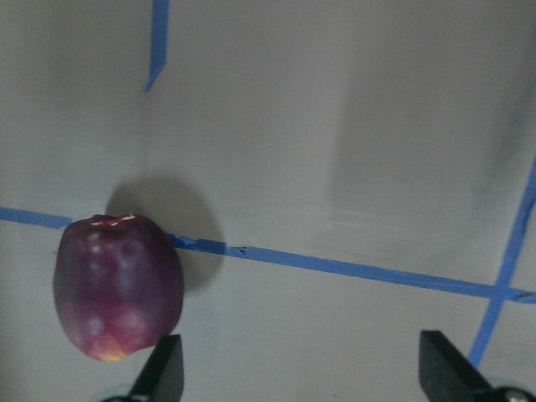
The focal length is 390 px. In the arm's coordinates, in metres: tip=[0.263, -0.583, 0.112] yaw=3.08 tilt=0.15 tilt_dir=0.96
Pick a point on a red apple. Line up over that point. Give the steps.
Red apple: at (118, 275)
Going straight down, the gripper lands at: (299, 247)
Gap right in the picture ≈ -0.102 m
Gap up in the picture ≈ 0.002 m
Picture right, in the arm's axes = (cos(yaw), sin(yaw)) = (cos(3.08), sin(3.08)) = (-0.998, 0.062)
Picture up, in the arm's axes = (-sin(yaw), cos(yaw)) = (-0.062, -0.998)
Move = gap right × picture right + gap up × picture up = -0.102 × (-0.998, 0.062) + 0.002 × (-0.062, -0.998) = (0.102, -0.008) m
Target = tip + move = (0.263, -0.583) + (0.102, -0.008) = (0.365, -0.591) m
Length of the move = √(0.102² + (-0.008)²) = 0.102 m
Lined up to begin with (within 0.02 m)? 0.102 ≥ 0.02, so no
